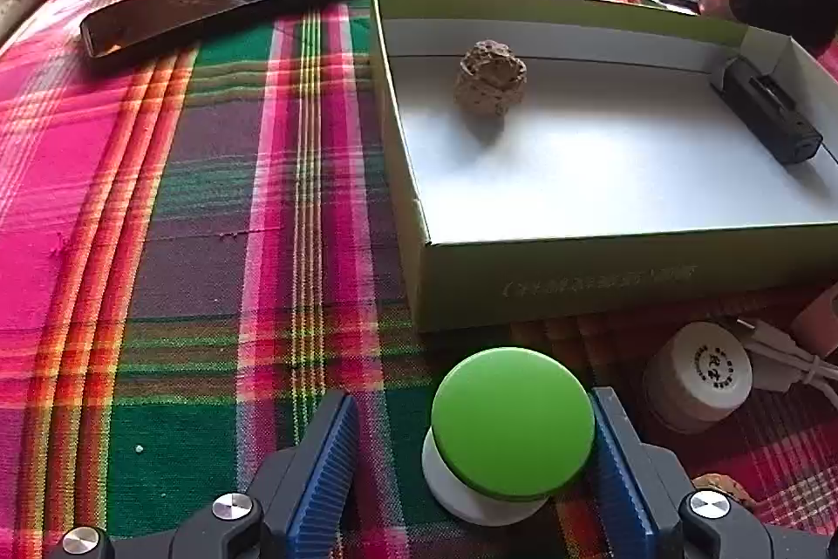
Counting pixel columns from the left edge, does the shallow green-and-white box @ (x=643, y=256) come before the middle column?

no

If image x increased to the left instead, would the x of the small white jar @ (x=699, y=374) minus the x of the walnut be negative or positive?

negative

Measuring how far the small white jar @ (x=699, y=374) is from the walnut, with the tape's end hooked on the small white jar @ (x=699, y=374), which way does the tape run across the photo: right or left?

left

